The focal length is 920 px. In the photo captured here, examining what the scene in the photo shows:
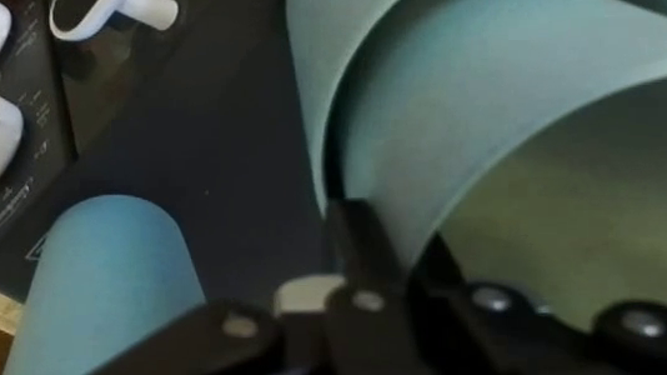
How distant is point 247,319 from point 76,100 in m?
0.26

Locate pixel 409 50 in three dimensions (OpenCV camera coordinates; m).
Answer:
(0.014, -0.027, 0.182)

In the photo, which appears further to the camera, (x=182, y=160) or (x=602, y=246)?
(x=182, y=160)

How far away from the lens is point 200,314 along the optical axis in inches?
4.81

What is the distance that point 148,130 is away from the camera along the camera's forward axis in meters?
0.33

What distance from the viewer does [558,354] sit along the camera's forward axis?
0.378ft

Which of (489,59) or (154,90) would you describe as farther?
(154,90)

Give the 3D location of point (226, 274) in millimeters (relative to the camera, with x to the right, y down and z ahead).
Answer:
(-45, 36, 378)

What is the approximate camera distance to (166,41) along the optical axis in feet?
1.05

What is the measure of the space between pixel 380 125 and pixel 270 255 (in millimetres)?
209

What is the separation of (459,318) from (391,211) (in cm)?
3.5

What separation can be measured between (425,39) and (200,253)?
0.686 ft

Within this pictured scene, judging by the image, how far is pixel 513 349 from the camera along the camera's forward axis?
11.7 centimetres

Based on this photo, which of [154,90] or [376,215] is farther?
[154,90]

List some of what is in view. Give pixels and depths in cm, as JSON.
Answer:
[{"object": "separate cup", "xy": [104, 286], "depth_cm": 28.6}]

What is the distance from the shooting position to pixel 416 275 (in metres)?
0.14

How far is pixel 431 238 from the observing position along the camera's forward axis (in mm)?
153

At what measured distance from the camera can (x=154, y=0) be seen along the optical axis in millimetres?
311
